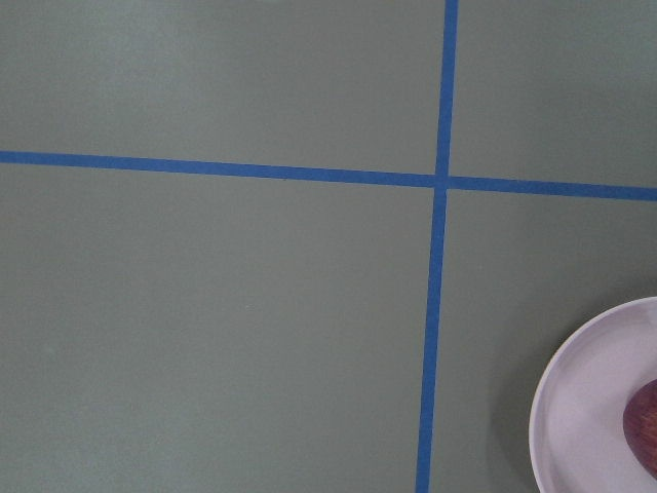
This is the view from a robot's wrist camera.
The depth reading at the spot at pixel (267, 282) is 37.8 cm.
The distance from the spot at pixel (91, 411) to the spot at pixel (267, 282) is 17.7 cm.
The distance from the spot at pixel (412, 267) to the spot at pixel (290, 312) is 10.2 cm.
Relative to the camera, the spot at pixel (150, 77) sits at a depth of 38.8 cm.
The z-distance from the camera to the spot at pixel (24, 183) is 39.2 cm.
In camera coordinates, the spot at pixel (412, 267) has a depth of 37.1 cm.
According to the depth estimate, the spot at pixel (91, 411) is 38.4 cm from the camera.
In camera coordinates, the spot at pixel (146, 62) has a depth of 38.8 cm.
